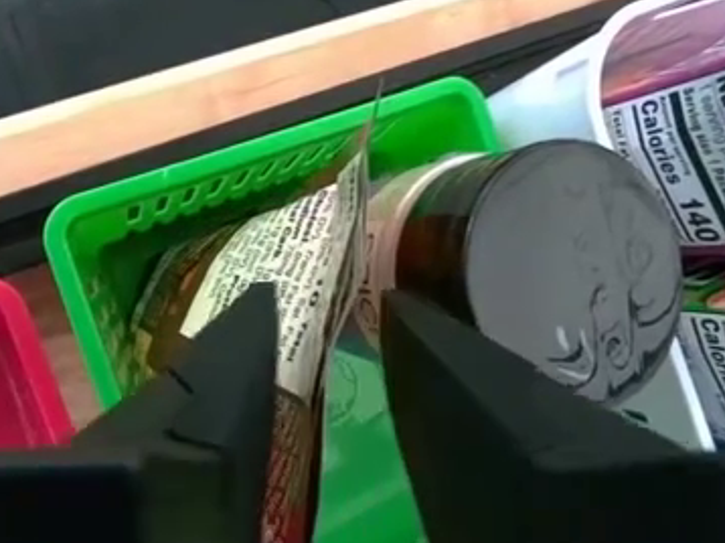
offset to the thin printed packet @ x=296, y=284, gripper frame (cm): left: 0.6 / up: 0.6 / back: 0.1
